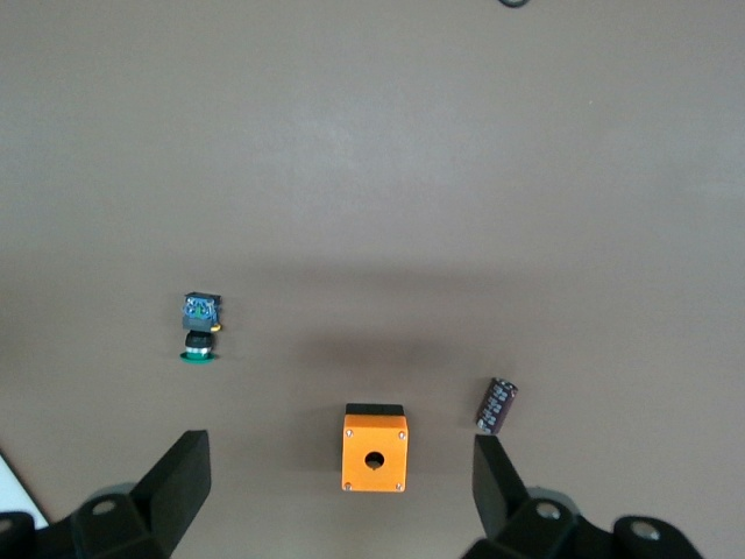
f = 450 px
What gripper opening do I need for the orange box, in meters?
=> 0.073
How far would I have to move to get from the orange box @ x=375, y=450 to the component @ x=497, y=407 in a straight line, in meters?
=> 0.154
What depth would a depth sensor at the camera report for the green-capped button, in meters?
=> 0.509
